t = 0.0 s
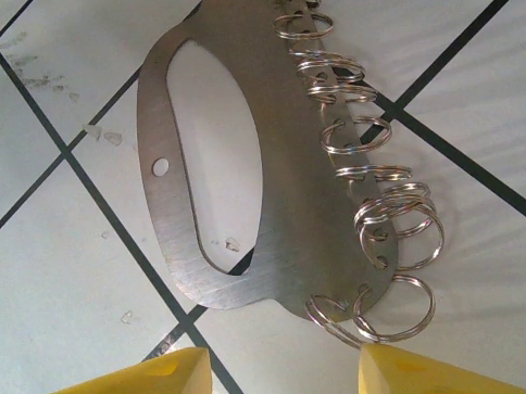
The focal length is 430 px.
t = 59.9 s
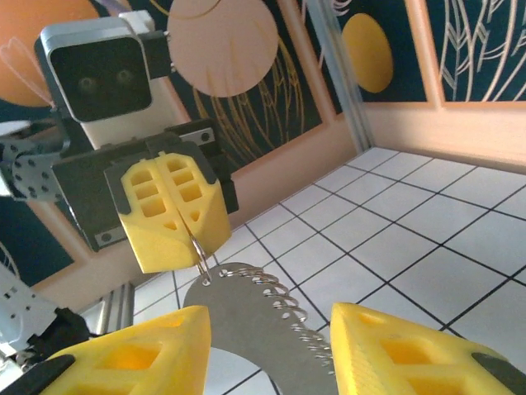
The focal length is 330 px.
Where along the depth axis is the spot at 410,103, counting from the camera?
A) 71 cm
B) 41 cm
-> A)
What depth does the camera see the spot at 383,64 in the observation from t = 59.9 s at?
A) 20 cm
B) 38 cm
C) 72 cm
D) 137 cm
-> C)
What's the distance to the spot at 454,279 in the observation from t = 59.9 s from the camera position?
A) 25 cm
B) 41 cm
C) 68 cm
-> B)
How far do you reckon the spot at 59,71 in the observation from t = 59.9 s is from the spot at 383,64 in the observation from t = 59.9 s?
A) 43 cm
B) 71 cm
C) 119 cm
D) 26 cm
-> B)
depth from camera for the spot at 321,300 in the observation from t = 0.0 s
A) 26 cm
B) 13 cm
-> B)
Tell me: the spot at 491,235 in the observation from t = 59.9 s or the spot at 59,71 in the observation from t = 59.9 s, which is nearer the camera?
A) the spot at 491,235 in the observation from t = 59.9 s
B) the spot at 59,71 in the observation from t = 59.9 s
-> B)
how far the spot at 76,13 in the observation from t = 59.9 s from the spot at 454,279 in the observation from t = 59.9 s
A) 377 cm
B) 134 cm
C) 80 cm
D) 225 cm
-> C)
